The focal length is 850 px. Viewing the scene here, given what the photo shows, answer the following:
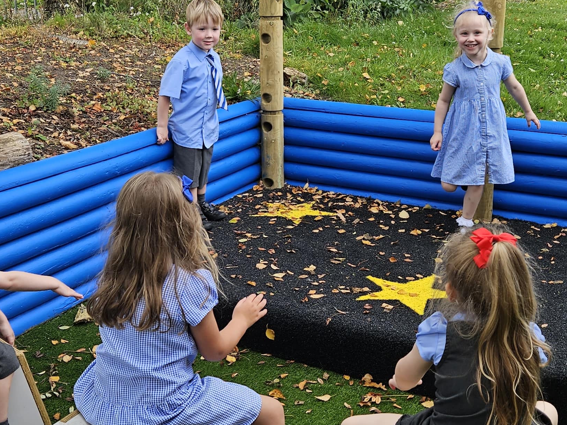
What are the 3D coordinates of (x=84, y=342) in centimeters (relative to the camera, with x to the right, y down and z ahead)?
(-106, 70, 458)

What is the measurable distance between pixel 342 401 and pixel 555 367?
999mm

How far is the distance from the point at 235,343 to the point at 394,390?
1.68 metres

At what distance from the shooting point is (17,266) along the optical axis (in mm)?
4571

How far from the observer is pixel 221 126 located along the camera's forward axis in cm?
628

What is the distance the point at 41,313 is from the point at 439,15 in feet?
25.7

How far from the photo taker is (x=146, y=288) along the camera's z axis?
8.64 ft

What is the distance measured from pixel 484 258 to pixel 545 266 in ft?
9.44

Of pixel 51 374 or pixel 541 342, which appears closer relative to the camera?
pixel 541 342

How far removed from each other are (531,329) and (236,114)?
4316 mm

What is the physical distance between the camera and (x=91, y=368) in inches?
113

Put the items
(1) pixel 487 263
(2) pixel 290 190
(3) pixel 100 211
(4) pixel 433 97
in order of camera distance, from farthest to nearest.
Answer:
(4) pixel 433 97 > (2) pixel 290 190 > (3) pixel 100 211 > (1) pixel 487 263

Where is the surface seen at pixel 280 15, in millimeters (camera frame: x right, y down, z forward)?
(-21, -1476, 6417)

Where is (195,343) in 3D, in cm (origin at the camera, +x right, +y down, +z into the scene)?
(-28, 43, 277)

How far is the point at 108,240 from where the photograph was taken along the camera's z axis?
2.75 metres

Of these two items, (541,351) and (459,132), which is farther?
(459,132)

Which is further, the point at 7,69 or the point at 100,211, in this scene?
the point at 7,69

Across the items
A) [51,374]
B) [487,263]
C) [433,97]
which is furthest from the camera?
[433,97]

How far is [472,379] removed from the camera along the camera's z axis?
7.82 feet

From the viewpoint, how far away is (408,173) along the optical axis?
6249 millimetres

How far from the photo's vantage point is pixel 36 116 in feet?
20.2

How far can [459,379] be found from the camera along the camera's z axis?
241cm

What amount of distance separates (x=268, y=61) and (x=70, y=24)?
3236 mm
